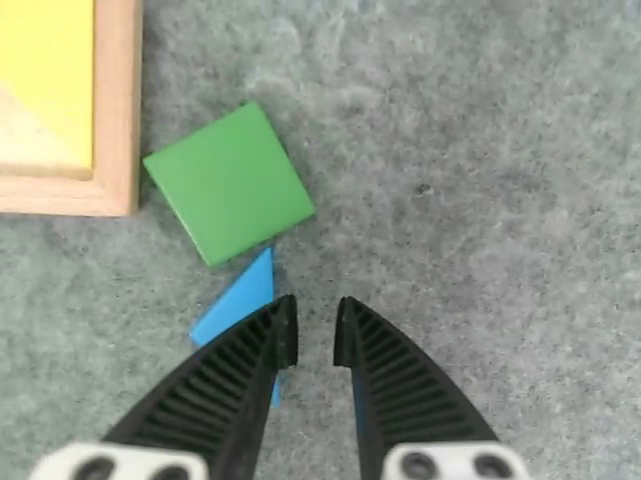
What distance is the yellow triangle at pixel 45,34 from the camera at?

The depth is 11.6 centimetres.

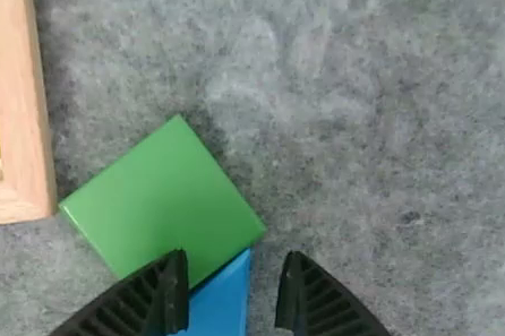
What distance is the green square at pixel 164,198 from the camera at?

The depth is 12.0 centimetres.

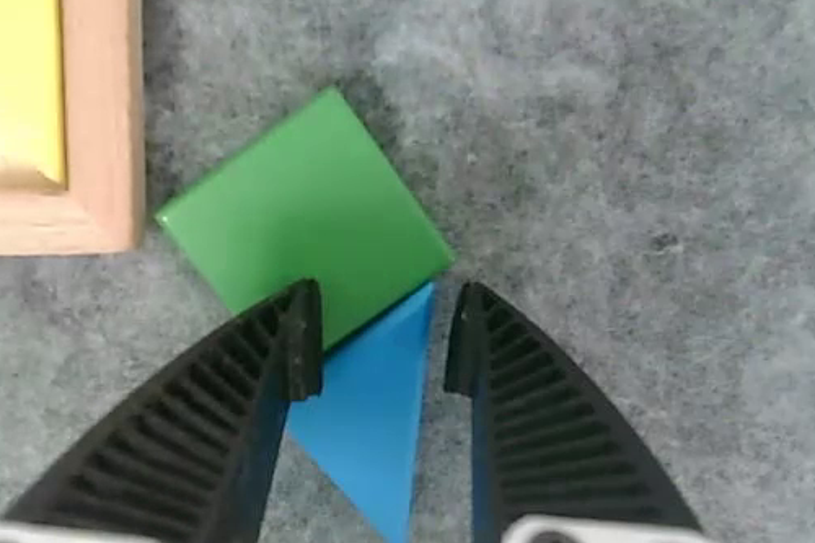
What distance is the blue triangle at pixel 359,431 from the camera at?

The depth is 12.5 centimetres.

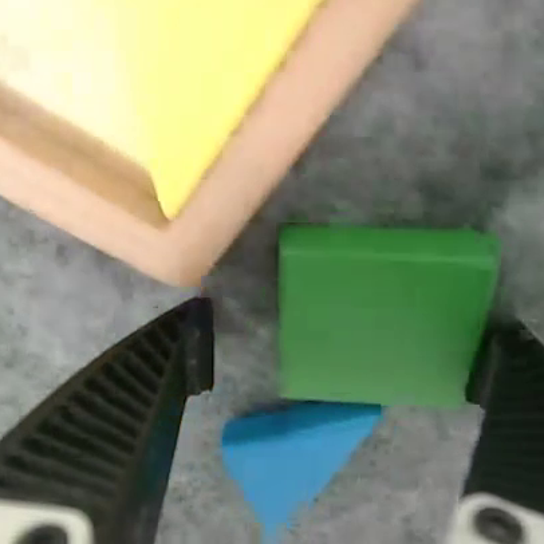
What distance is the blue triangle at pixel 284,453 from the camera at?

The depth is 12.4 centimetres.

